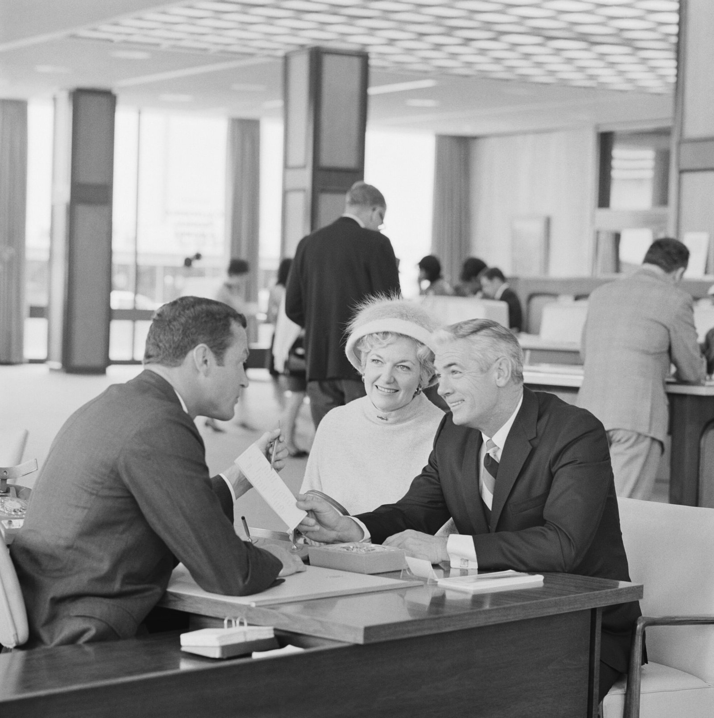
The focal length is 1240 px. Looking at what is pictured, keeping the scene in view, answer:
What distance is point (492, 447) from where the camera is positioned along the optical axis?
3.04m

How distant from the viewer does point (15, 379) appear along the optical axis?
656 inches

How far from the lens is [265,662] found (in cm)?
206

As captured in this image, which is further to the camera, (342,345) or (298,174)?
(298,174)

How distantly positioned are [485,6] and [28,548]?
30.1ft

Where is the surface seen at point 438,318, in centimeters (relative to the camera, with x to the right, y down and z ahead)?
(25, -12, 374)

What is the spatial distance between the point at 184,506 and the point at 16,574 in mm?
382

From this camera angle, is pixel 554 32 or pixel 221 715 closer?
pixel 221 715

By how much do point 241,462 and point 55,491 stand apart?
414 mm

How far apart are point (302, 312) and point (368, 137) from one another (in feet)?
48.4

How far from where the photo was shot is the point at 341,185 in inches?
445

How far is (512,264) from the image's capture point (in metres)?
20.9

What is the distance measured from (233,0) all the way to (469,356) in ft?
27.9

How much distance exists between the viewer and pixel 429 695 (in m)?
2.29

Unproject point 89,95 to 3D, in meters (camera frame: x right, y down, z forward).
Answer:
(-3.76, -3.71, 17.50)

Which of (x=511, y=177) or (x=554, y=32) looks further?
(x=511, y=177)

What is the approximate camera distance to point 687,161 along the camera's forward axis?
8352 millimetres

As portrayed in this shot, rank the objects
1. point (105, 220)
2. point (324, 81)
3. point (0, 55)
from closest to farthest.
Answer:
point (324, 81), point (0, 55), point (105, 220)

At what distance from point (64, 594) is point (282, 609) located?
1.44 feet

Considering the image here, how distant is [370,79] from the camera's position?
15.5 m

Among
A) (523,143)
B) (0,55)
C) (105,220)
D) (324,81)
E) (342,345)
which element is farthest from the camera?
(523,143)

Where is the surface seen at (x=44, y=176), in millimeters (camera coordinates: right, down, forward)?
(-4930, -2886, 19609)

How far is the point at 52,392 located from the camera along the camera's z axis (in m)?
14.8
